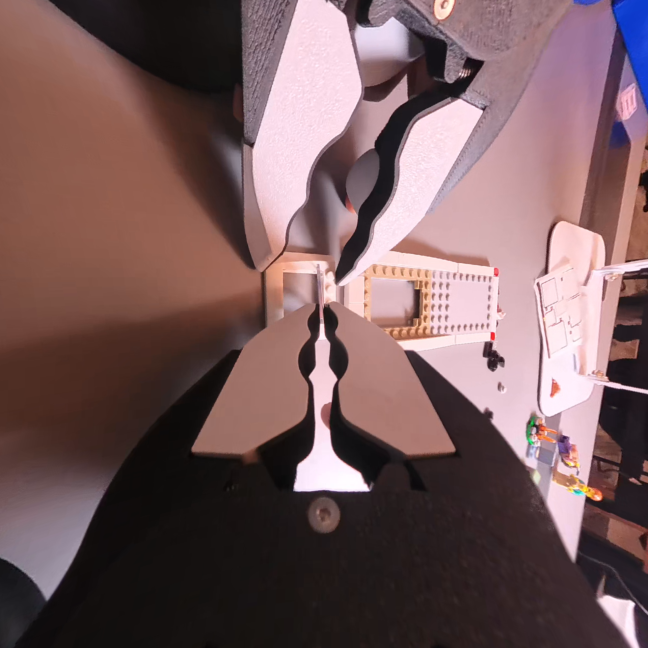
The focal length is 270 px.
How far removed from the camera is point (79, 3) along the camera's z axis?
0.09m

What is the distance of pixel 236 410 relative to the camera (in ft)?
0.24

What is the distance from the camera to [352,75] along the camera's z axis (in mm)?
84

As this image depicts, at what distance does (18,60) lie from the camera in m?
0.09

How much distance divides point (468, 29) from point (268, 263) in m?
0.10

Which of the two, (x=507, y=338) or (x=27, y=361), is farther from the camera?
(x=507, y=338)

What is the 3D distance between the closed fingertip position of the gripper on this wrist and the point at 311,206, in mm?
58

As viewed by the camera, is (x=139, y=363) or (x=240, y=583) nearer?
(x=240, y=583)

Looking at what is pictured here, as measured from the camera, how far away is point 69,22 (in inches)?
3.84

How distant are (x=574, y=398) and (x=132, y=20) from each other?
51.8 centimetres

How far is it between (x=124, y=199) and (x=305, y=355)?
9.7 cm

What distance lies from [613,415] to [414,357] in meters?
1.76

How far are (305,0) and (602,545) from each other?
6.732 feet

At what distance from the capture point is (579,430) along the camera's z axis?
38.8cm

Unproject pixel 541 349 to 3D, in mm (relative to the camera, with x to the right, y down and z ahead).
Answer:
(247, 29, 309)

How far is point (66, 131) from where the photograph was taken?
0.325ft

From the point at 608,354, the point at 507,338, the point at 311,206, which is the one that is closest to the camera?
the point at 311,206

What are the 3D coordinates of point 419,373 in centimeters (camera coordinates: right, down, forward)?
(3.0, 1.6, 8.6)

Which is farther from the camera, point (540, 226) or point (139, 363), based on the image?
point (540, 226)

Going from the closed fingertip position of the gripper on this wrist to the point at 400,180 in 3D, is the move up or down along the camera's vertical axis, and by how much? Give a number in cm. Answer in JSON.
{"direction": "up", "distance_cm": 5.1}

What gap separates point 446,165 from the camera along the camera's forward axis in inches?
4.42

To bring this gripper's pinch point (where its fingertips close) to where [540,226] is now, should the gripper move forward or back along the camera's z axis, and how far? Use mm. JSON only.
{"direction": "forward", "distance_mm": 143}

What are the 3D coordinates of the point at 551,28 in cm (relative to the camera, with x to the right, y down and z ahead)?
(7.5, -9.7, 8.9)

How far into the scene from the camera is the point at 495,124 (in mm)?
106

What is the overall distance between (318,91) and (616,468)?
5.685 ft

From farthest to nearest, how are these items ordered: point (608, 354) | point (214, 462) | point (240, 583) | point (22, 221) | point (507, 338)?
point (608, 354) > point (507, 338) > point (22, 221) > point (214, 462) > point (240, 583)

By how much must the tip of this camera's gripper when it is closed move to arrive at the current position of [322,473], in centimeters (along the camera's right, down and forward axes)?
(0.0, 10.0, 2.3)
